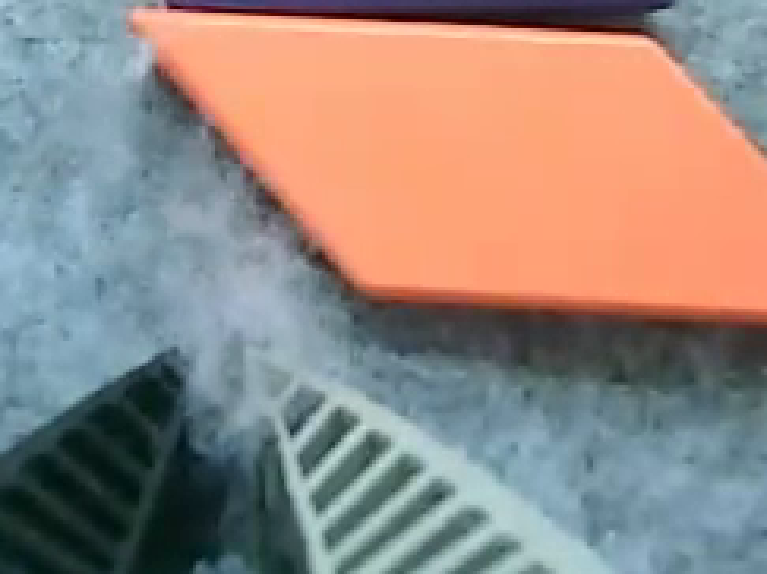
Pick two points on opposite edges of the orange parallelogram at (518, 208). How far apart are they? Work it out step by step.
Physical size ≈ 2.5 cm
Opposite edges: (512, 306), (529, 29)
Size in the image = √((529 - 512)² + (306 - 29)²) = 278 px
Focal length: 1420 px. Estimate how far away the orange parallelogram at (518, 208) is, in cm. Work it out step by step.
Distance = focal length × physical size / size in the image = 1420 × 2.5 / 278 = 12.8 cm
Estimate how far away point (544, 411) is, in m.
0.132
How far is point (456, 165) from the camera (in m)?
0.126
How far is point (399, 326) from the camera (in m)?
0.133
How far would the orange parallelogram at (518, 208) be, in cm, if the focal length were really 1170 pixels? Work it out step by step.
Distance = focal length × physical size / size in the image = 1170 × 2.5 / 278 = 10.5 cm
